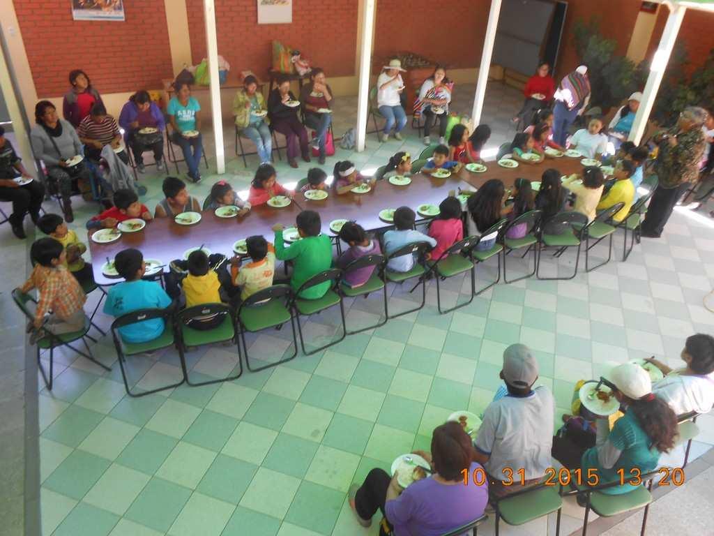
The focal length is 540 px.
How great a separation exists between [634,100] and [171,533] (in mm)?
8595

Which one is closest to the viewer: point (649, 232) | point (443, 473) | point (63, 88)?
point (443, 473)

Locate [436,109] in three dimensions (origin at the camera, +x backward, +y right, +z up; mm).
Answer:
(-9391, 1394, 2769)

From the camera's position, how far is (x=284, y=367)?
4984mm

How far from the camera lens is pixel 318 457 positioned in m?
4.18

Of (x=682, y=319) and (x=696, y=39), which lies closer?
(x=682, y=319)

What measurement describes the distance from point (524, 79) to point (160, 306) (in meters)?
10.7

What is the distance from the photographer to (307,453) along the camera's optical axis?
4207mm

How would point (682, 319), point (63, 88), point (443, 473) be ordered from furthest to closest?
1. point (63, 88)
2. point (682, 319)
3. point (443, 473)

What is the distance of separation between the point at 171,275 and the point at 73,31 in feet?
19.9

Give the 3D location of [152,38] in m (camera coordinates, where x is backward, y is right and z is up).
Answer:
(-9.09, -3.46, 3.88)

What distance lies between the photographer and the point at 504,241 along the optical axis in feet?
19.6

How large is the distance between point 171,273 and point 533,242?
383cm

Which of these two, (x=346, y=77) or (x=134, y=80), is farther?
(x=346, y=77)

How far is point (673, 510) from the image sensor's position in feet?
12.9

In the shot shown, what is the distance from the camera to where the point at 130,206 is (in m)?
5.24

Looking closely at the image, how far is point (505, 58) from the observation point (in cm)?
1223

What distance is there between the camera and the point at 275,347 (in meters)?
5.20

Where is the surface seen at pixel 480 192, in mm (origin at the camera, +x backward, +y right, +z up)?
(-5645, 1299, 794)

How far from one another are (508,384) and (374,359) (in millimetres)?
2061

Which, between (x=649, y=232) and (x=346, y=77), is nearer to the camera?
(x=649, y=232)

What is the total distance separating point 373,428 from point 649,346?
3052 millimetres

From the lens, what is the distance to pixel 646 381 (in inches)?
125
